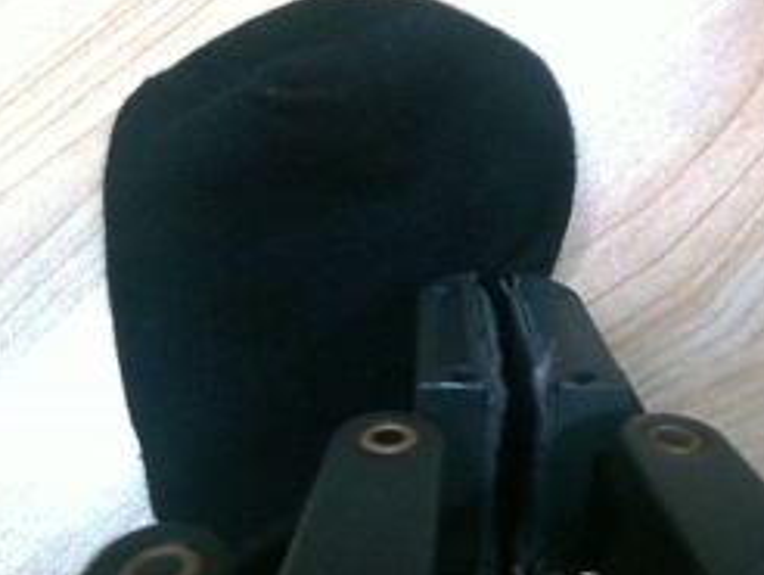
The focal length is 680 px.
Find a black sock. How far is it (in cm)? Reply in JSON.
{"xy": [343, 150], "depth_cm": 9.8}
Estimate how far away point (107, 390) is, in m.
0.11
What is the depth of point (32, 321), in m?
0.12
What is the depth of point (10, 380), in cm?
11.4
